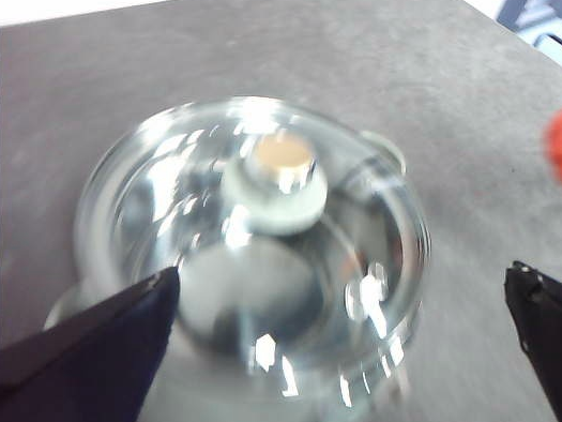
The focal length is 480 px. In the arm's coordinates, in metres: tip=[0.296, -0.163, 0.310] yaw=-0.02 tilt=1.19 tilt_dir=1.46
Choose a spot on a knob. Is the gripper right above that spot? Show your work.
Knob: at (276, 176)
Spot straight below the gripper: below the image
Offset right in the image ~ -0.020 m
Offset up in the image ~ 0.147 m
Image right, in the arm's axes = (cos(yaw), sin(yaw)) = (cos(-0.02), sin(-0.02)) = (1.000, -0.020)
Image up, in the arm's axes = (-sin(yaw), cos(yaw)) = (0.020, 1.000)
Move = offset right * image right + offset up * image up = -0.020 * (1.000, -0.020) + 0.147 * (0.020, 1.000) = (-0.017, 0.147) m
Target = tip + move = (0.296, -0.163) + (-0.017, 0.147) = (0.279, -0.016) m
Length of the move = sqrt((-0.017)**2 + 0.147**2) = 0.148 m
Lined up (within 0.02 m)? 0.148 >= 0.02, so no
